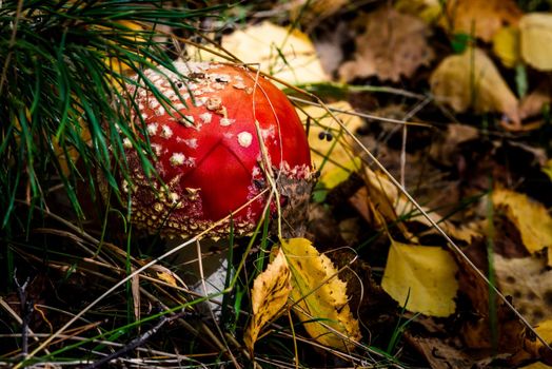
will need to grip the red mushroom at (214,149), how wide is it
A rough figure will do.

8 centimeters

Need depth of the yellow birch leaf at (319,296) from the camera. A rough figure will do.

37 centimeters

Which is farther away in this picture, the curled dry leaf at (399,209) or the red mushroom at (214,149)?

the curled dry leaf

